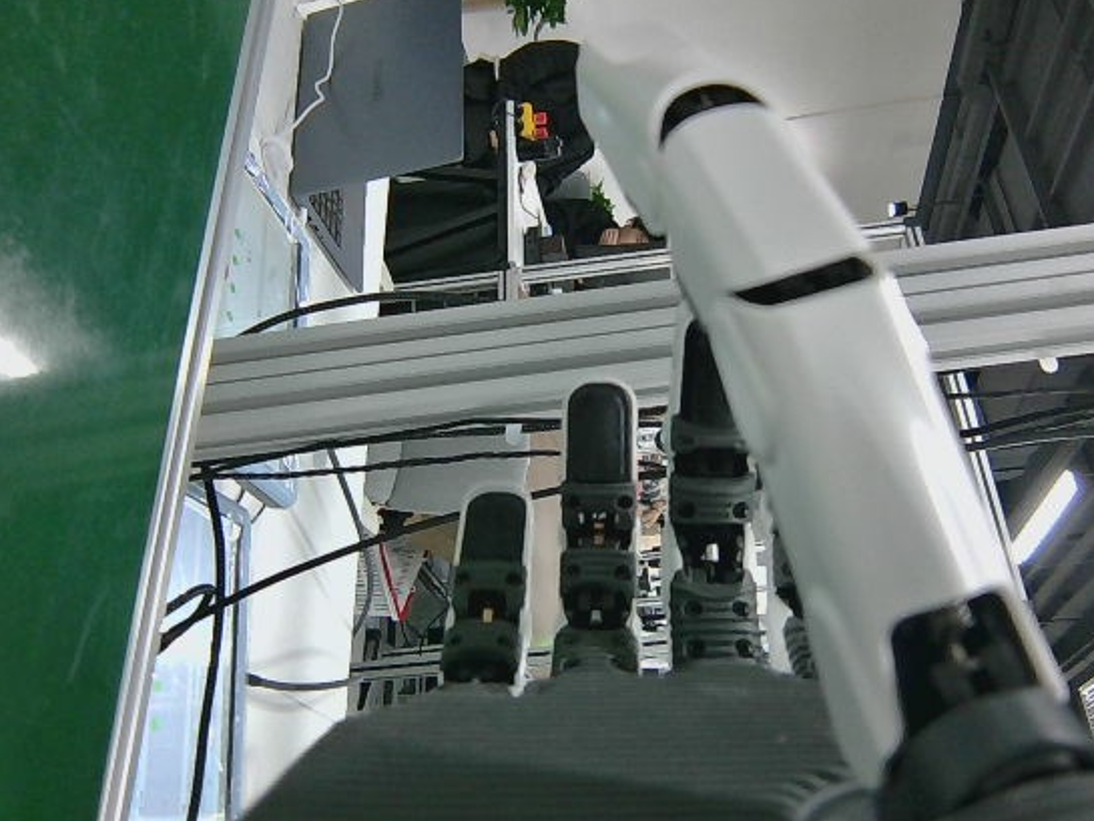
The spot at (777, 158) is 18.8 centimeters above the table.
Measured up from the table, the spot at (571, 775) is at 16.0 centimeters.
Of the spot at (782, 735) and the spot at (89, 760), the spot at (782, 735) is higher.
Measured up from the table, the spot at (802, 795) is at 18.0 centimeters.
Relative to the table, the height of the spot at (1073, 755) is 20.0 centimeters.
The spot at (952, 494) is 19.7 centimeters above the table.
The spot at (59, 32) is 0.0 centimeters above the table.
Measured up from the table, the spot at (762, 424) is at 18.2 centimeters.
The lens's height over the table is 17.3 centimeters.
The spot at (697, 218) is 17.8 centimeters above the table.
